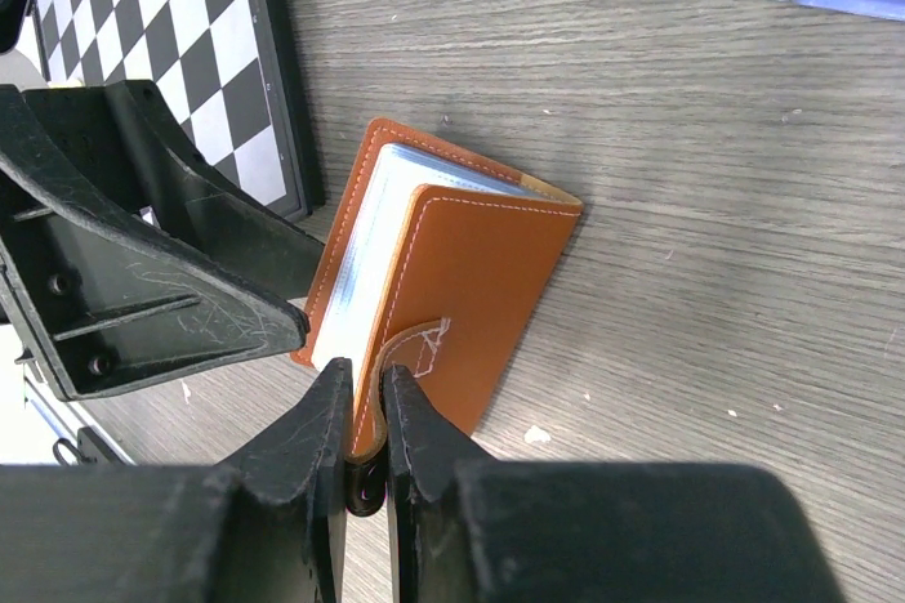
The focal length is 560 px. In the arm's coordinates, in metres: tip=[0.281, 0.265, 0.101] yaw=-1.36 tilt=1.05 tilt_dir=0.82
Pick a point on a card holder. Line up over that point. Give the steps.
Card holder: pixel (480, 239)
Where the gripper would land: (511, 347)
Gap right in the picture ~ 0.011 m (as if seen from straight overhead; perspective puts the point's pixel left of the landing spot)
Gap up in the picture ~ 0.037 m
Picture right, in the arm's axes = (cos(yaw), sin(yaw)) = (cos(-1.36), sin(-1.36)) = (0.209, -0.978)
Picture up, in the arm's axes = (-sin(yaw), cos(yaw)) = (0.978, 0.209)
Move = gap right * picture right + gap up * picture up = 0.011 * (0.209, -0.978) + 0.037 * (0.978, 0.209) = (0.038, -0.003) m
New position = tip + move = (0.281, 0.265) + (0.038, -0.003) = (0.319, 0.262) m
Distance to move = sqrt(0.038**2 + (-0.003)**2) = 0.038 m
Lined up already (within 0.02 m)? 0.038 >= 0.02, so no
